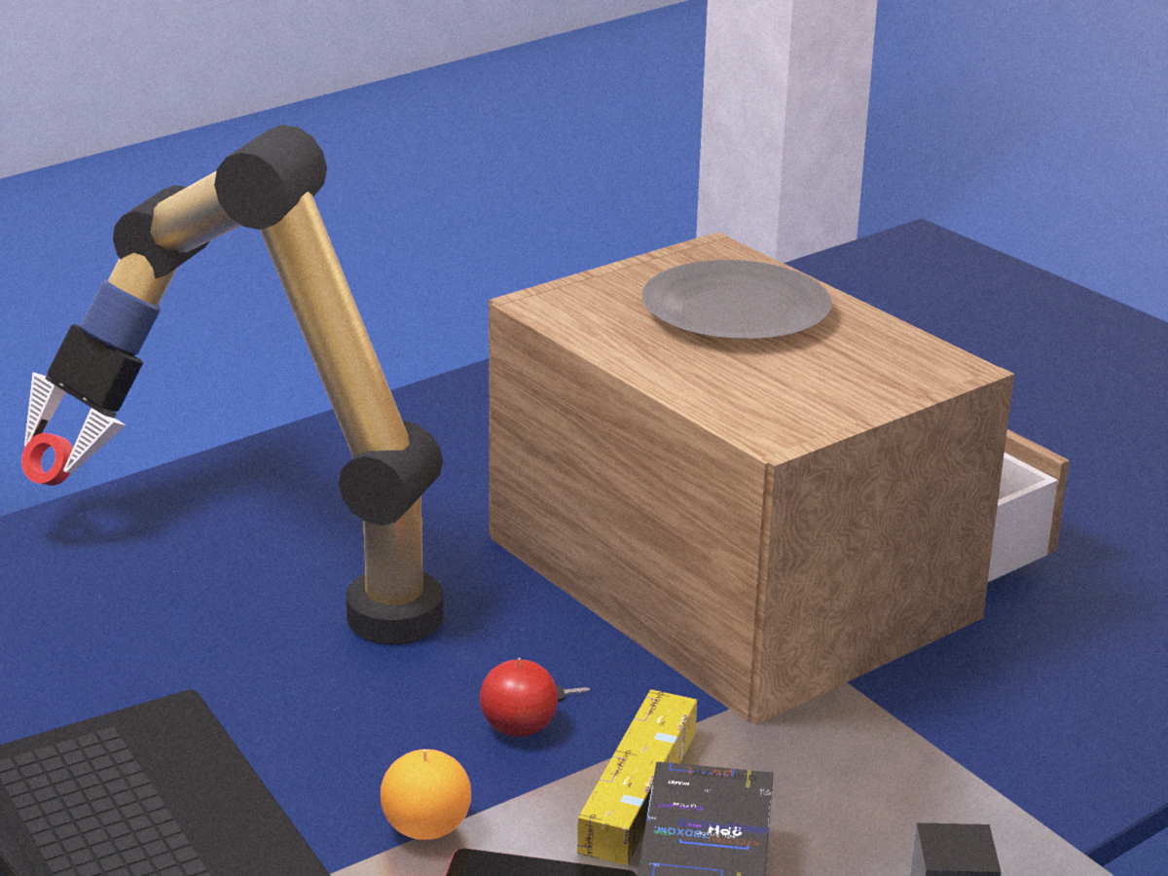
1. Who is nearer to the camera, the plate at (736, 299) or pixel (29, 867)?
pixel (29, 867)
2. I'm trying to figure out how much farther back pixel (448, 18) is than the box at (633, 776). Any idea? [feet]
around 12.5 feet
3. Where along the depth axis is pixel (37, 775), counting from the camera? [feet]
around 6.0 feet
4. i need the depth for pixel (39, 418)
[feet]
around 7.1 feet
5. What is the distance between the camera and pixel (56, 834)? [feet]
around 5.8 feet
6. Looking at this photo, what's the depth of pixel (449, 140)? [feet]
around 16.9 feet
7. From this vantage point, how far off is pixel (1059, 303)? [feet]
around 9.1 feet
